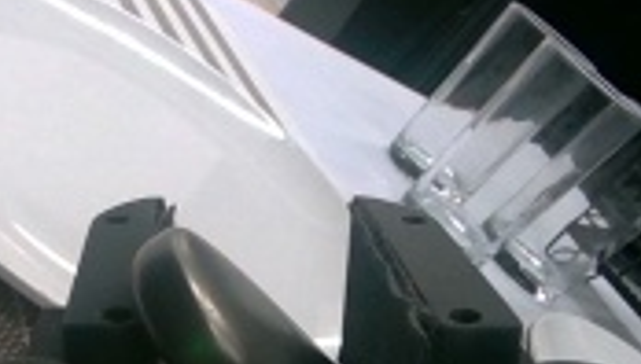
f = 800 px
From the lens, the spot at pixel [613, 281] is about 50.3 centimetres away.
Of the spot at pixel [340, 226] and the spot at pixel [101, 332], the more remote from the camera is the spot at pixel [340, 226].
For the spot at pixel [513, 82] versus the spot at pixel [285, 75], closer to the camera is the spot at pixel [513, 82].
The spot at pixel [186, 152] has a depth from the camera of 30.8 centimetres.
